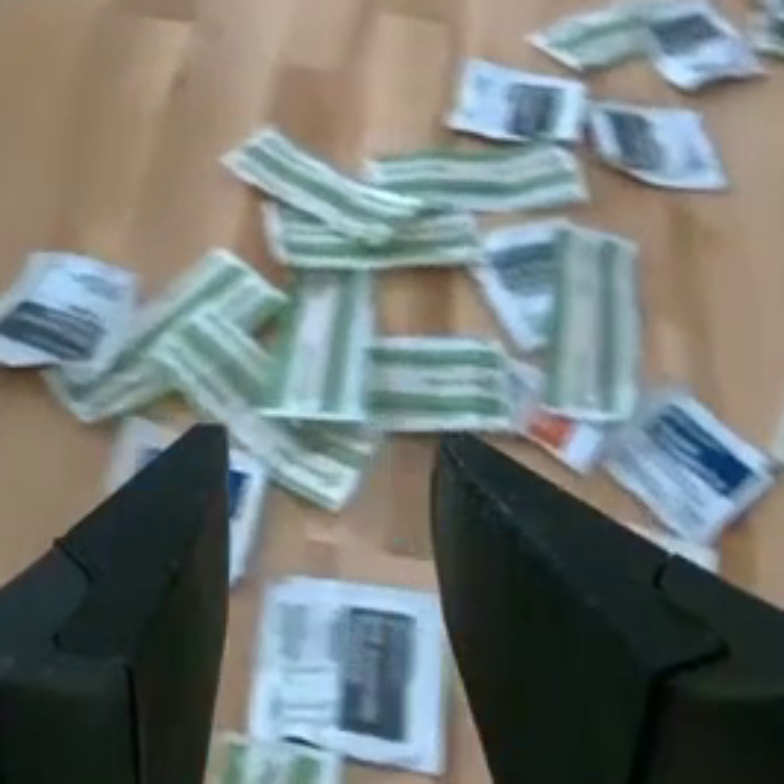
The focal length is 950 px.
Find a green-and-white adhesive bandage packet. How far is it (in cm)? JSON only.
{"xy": [594, 333], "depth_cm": 35.7}
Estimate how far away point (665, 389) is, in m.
0.346
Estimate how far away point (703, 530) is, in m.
0.313
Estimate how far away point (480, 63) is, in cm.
44.7
